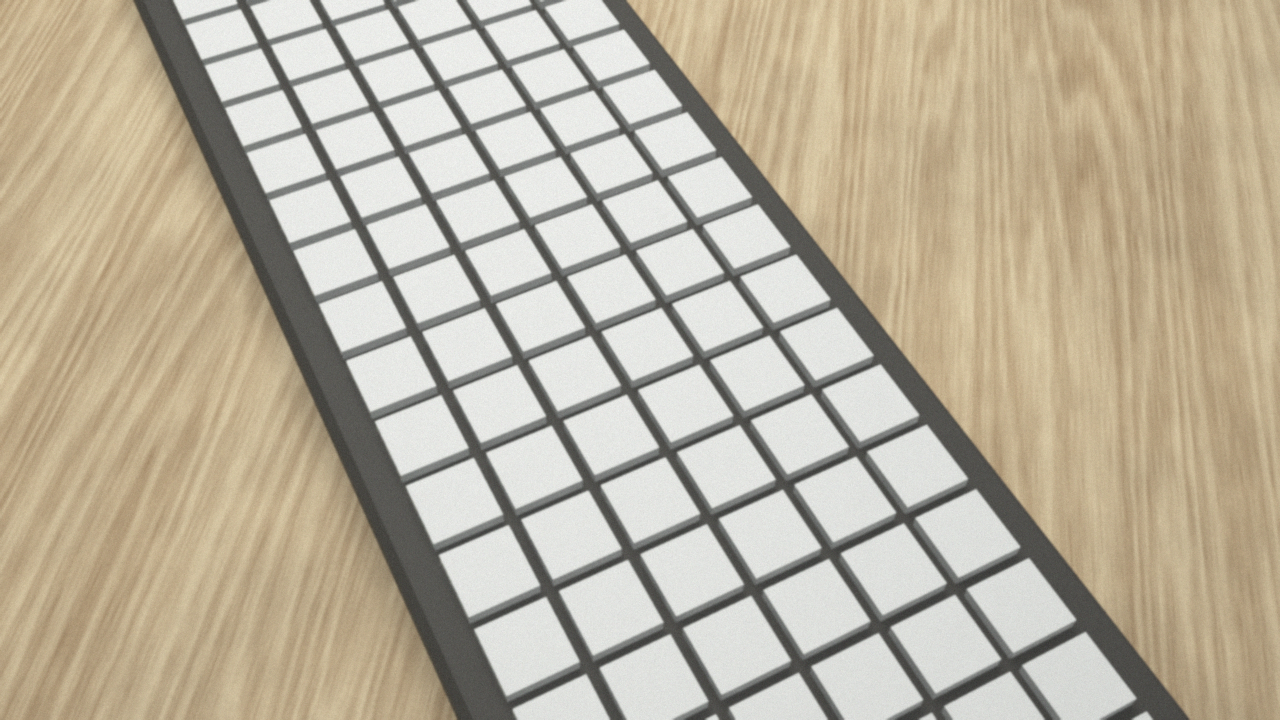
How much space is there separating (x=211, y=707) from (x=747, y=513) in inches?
4.71

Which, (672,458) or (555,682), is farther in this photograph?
(672,458)

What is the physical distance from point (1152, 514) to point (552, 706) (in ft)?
0.484

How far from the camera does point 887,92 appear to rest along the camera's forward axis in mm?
396

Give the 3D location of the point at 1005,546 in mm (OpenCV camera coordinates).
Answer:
(78, 40, 287)

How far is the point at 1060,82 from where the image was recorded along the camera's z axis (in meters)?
0.399

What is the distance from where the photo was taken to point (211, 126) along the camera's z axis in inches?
14.31

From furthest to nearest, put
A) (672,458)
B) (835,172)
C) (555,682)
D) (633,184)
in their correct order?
(835,172)
(633,184)
(672,458)
(555,682)

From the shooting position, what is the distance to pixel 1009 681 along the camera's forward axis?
0.881 ft

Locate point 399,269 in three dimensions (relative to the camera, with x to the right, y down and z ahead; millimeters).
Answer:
(-59, -22, 333)

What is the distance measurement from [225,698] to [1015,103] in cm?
26.9

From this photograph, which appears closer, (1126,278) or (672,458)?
(672,458)

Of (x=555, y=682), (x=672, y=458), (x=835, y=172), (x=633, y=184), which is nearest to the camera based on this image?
(x=555, y=682)

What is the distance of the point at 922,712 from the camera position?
268 mm

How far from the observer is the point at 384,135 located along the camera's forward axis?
35.8 centimetres

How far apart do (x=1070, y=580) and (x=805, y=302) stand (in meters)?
0.089

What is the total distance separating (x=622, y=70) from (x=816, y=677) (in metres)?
0.183

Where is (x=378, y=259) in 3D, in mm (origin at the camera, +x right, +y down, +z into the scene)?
(-65, -25, 336)

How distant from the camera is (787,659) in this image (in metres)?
0.271

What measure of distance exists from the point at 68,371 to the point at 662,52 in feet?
0.592

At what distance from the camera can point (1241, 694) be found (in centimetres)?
28.6

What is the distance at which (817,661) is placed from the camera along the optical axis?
0.274 meters

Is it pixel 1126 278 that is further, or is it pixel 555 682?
pixel 1126 278
